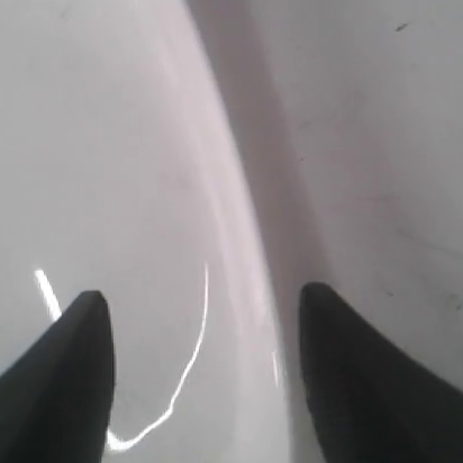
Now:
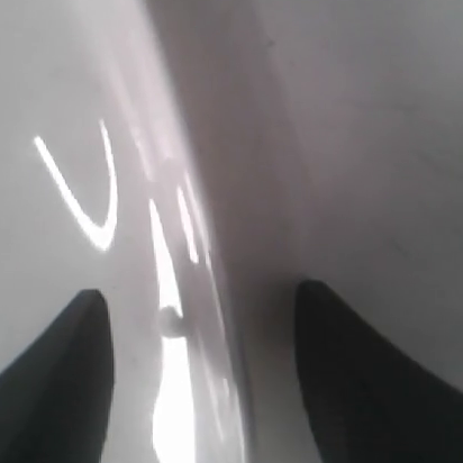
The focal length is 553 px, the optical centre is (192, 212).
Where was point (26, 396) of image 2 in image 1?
on the gripper
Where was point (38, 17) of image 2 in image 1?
[142, 169]
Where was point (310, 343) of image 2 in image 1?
on the gripper
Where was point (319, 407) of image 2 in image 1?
on the gripper
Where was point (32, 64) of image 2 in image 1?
[135, 197]
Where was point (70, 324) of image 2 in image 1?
on the gripper
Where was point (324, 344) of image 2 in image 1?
on the gripper
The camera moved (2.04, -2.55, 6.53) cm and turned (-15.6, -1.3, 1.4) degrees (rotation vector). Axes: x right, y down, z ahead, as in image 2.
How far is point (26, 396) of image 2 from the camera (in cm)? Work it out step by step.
Match in image 1: it moves with the camera, so can't triangulate
Estimated depth ≈ 8.4 cm
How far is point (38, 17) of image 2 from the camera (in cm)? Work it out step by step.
Match in image 1: (142, 169)
Lens distortion: small
With the camera's turn undone = (142, 169) rotated by (15.6, 1.3, -1.4) degrees = (149, 12)
Disparity in x = 149 - 38 = 111 px
Pixels from centre = 149 - 192 = -43 px
Depth = (focal length * move right - pixels from centre * move ahead) / disparity = (553 * 2.04 - (-43) * 6.53) / 111 = (1128.12 - (-280.79)) / 111 = 1408.91 / 111 = 12.7 cm
